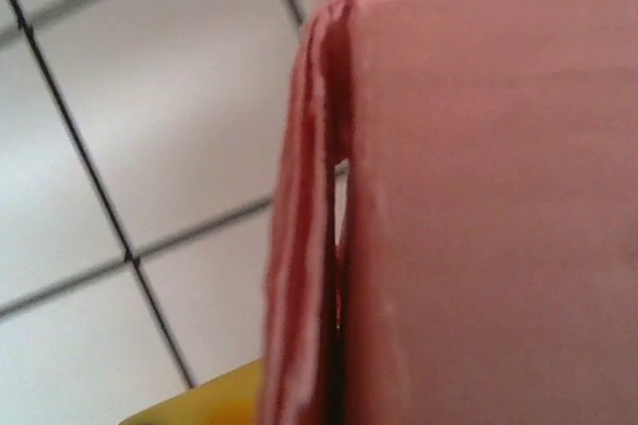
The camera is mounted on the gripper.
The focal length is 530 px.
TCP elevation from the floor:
0.111 meters
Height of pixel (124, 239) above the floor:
0.000 meters
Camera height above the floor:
0.199 meters
